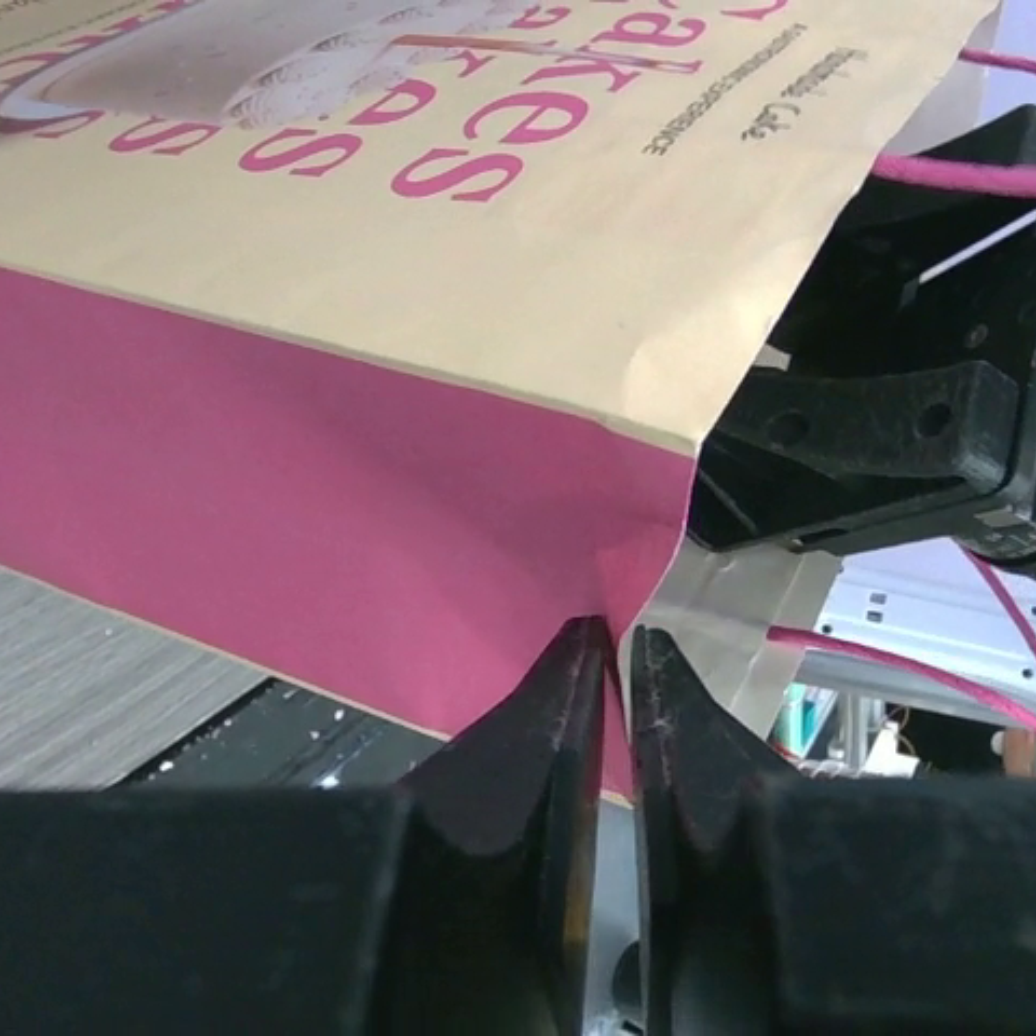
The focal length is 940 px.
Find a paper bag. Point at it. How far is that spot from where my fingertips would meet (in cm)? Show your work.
Where the fingertips would meet: pixel (612, 636), depth ≈ 14.9 cm
Paper bag: pixel (281, 376), depth ≈ 13.2 cm
Ahead = object depth - fingertip depth = 13.2 - 14.9 = -1.7 cm
Right of the fingertips ≈ -4.6 cm
Down from the fingertips ≈ -3.9 cm
Distance = √(ahead² + right² + down²) = √((-1.7)² + (-4.6)² + (-3.9)²) = 6.3 cm
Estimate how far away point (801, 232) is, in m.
0.132
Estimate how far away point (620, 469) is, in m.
0.116
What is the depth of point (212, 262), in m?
0.136
